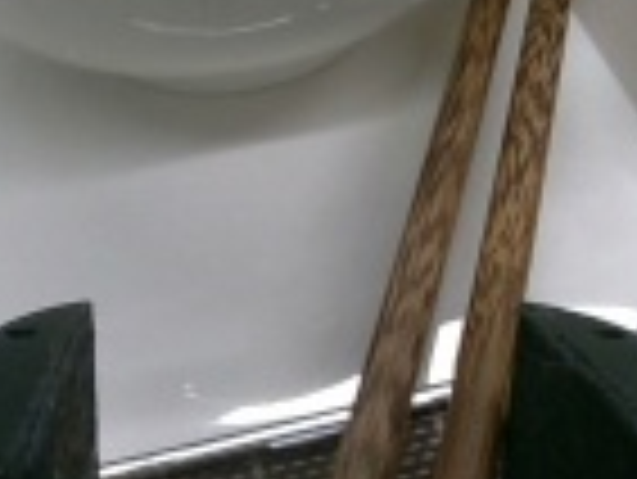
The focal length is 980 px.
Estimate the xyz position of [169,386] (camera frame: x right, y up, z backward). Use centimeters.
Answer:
(-2.1, -2.1, -13.6)

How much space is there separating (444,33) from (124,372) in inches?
3.26

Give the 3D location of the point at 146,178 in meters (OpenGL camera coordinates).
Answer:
(-0.028, 0.010, -0.159)

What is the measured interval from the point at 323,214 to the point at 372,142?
0.65 inches

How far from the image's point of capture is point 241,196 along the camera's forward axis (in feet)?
0.512

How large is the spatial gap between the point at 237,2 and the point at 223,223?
4.2cm

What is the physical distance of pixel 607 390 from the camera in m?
0.082

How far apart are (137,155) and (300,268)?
0.036 m

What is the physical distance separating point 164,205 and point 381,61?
0.046 meters

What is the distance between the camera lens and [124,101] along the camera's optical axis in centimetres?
17.0

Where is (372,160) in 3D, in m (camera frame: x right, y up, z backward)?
(0.008, 0.012, -0.160)

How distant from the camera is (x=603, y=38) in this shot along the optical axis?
0.173 m

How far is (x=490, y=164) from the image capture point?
6.33 inches

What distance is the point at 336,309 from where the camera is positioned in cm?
14.3

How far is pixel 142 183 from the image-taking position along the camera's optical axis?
0.520 feet

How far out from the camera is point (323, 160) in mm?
160

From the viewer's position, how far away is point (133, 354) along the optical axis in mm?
140
